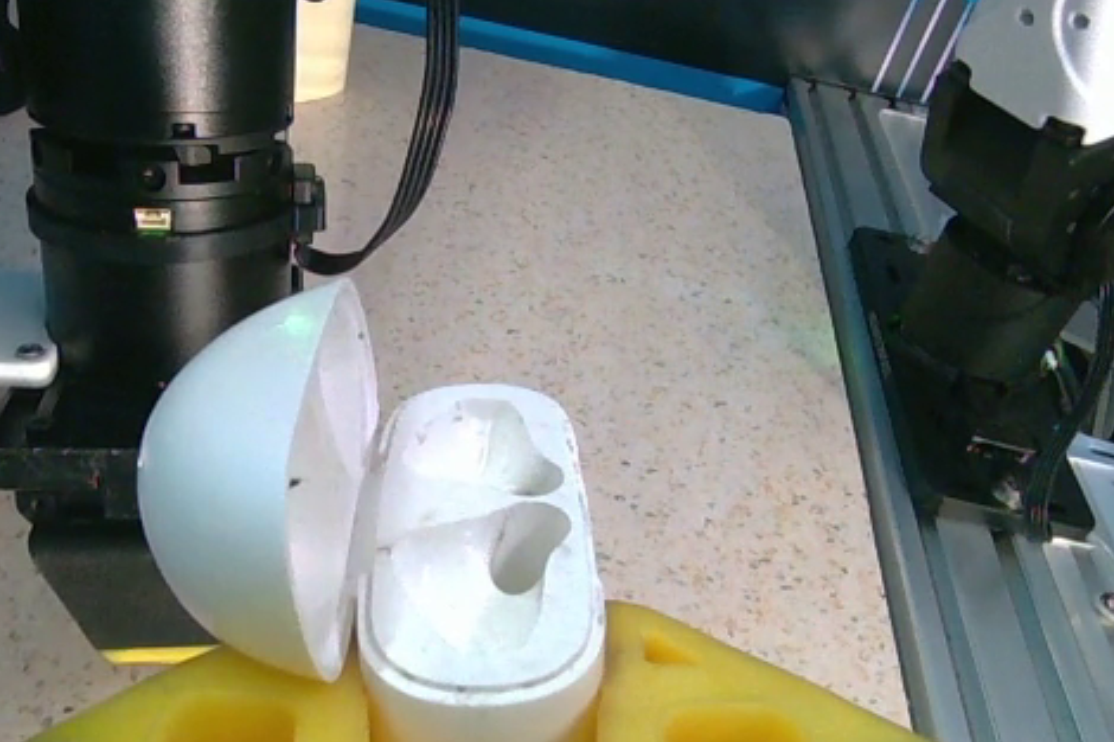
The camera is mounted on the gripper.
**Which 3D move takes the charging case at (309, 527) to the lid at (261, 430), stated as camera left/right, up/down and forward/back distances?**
Left by 0.3 cm, then up by 0.7 cm, then back by 0.1 cm.

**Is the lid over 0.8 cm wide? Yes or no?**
Yes.

